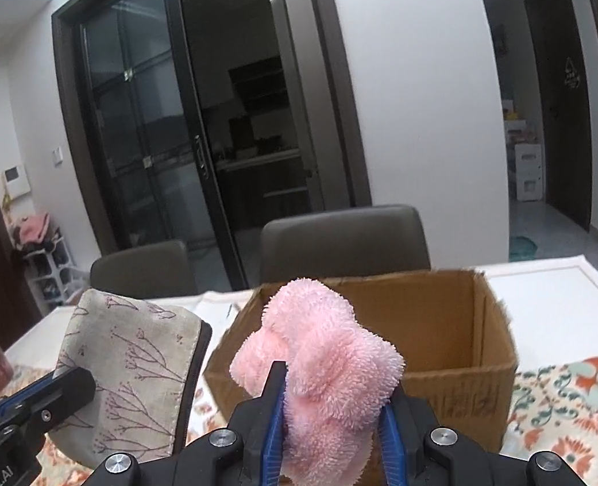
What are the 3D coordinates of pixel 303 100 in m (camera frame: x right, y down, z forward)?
(0.009, -0.685, 1.604)

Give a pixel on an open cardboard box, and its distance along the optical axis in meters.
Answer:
(470, 342), 0.337 meters

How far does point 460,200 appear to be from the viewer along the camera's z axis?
136.6 cm

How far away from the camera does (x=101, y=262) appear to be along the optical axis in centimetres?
90.7

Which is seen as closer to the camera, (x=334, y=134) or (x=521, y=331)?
(x=521, y=331)

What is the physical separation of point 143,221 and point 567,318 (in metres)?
2.001

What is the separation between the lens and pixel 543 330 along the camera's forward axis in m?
0.402

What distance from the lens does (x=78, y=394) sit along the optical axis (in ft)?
0.435

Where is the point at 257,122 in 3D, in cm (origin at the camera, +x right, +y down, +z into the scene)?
(-46.5, -132.2, 370.5)

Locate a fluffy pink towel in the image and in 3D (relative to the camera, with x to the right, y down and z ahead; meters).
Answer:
[320, 388], at (0.006, 0.040, 0.093)

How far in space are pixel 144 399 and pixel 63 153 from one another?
212.9 centimetres

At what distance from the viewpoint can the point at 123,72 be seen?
1584mm

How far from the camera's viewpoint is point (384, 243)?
728 mm

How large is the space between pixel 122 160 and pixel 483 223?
186.5cm

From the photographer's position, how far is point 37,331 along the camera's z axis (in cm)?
81.8

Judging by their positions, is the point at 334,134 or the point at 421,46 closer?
the point at 421,46

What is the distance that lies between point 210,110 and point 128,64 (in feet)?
7.103

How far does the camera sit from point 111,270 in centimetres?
89.7

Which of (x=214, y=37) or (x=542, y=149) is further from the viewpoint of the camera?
(x=214, y=37)
